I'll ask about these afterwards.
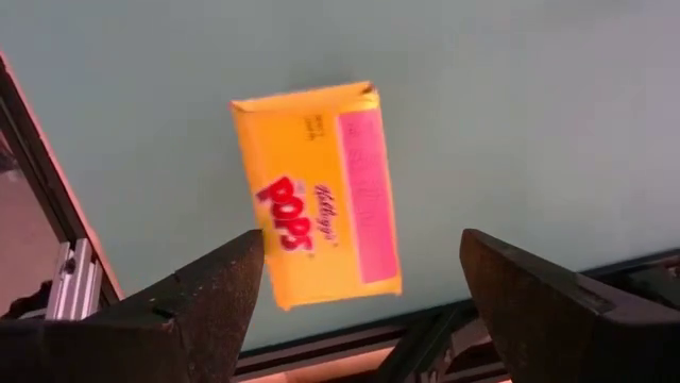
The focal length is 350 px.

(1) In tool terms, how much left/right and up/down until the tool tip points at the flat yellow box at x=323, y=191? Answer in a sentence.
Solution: To line the gripper up with the flat yellow box at x=323, y=191, it should move 0.6 inches to the left and 0.8 inches up.
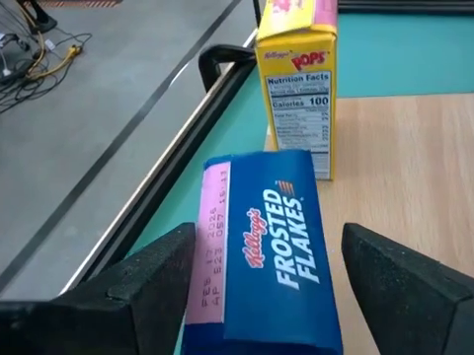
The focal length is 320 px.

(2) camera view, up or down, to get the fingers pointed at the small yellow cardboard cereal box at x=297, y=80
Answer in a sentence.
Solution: In the camera picture, the vertical way to aim at the small yellow cardboard cereal box at x=297, y=80 is up.
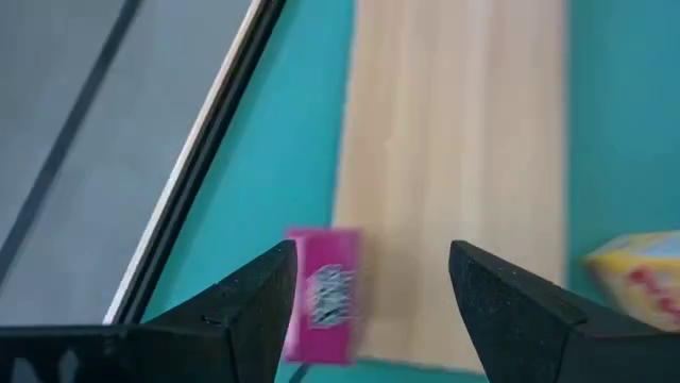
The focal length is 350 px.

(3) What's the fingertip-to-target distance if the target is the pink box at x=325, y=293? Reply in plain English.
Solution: Straight-line range from the fingertips to the pink box at x=325, y=293: 3.1 inches.
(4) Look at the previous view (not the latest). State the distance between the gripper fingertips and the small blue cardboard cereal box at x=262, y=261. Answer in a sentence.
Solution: The distance separating the small blue cardboard cereal box at x=262, y=261 from the fingertips is 0.8 inches.
